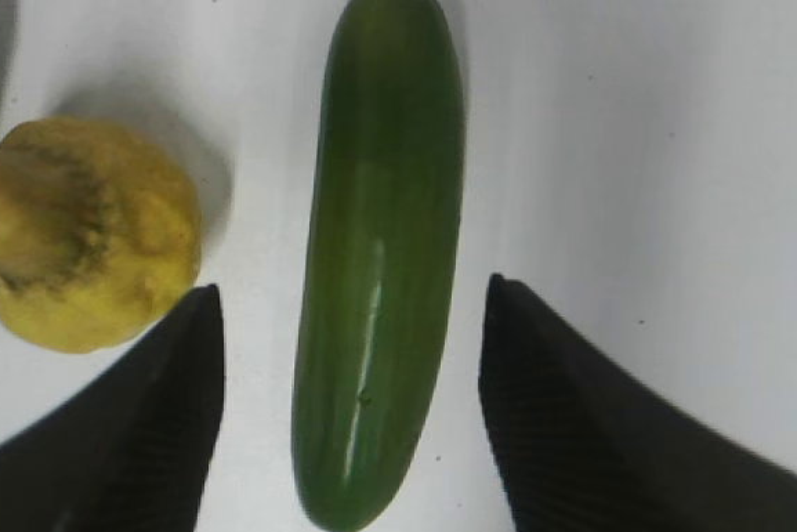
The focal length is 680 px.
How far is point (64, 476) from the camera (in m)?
0.07
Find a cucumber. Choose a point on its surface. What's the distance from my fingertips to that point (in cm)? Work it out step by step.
Where the fingertips would meet: at (351, 327), depth ~ 12.1 cm
Cucumber: at (376, 253), depth ~ 19.7 cm
Ahead = object depth - fingertip depth = 19.7 - 12.1 = 7.6 cm
Right of the fingertips ~ 0.6 cm
Down from the fingertips ~ -0.5 cm
Straight-line distance = sqrt(ahead**2 + right**2 + down**2) = sqrt(7.6**2 + 0.6**2 + (-0.5)**2) = 7.6 cm
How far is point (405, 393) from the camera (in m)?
0.20
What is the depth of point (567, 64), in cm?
22.6
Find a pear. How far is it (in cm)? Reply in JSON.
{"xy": [72, 231], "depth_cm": 17.5}
